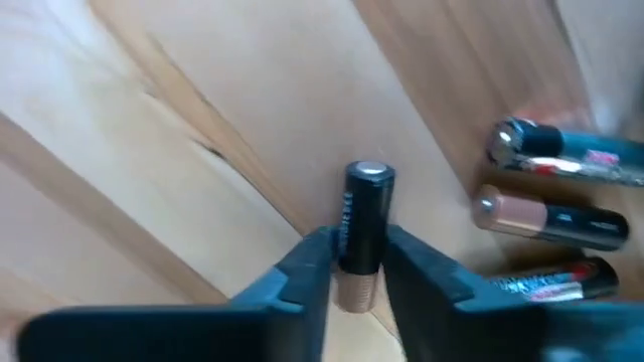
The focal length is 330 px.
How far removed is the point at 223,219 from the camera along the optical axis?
10.2 cm

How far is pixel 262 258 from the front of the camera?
0.11 meters

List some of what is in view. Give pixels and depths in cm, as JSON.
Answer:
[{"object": "table", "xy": [151, 151], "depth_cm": 9.1}]

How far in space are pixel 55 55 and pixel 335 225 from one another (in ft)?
0.29

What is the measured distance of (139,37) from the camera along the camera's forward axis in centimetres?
7.9

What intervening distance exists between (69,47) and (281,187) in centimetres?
6.3

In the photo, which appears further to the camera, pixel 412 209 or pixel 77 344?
pixel 412 209

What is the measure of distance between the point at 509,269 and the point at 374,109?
80 millimetres

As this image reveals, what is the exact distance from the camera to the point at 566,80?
0.295ft

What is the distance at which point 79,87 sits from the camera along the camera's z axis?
0.08 metres

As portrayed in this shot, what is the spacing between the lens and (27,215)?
98 mm

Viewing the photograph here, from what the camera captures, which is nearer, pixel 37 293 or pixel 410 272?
pixel 410 272

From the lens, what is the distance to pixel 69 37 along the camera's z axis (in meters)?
0.08

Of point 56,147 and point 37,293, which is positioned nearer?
point 56,147

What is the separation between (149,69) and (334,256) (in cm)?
7.4

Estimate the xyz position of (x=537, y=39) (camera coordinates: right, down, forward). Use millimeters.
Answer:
(56, -37, 85)

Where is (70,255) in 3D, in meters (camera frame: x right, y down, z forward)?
(-0.083, 0.024, 0.105)

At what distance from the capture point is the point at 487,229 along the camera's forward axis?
106 millimetres
